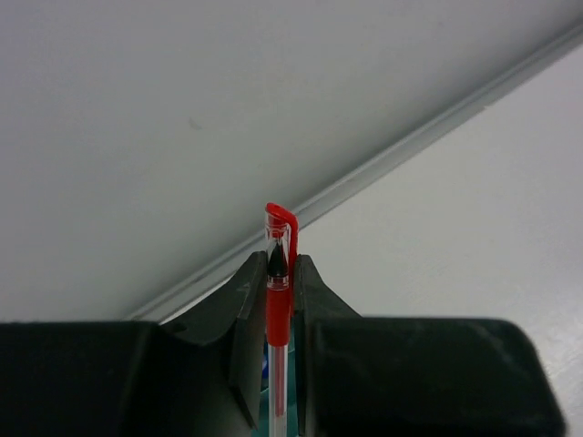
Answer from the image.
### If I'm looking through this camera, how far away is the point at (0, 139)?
0.357 m

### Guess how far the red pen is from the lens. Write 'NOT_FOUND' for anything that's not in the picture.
0.143 m

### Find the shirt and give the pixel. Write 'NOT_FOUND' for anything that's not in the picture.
NOT_FOUND

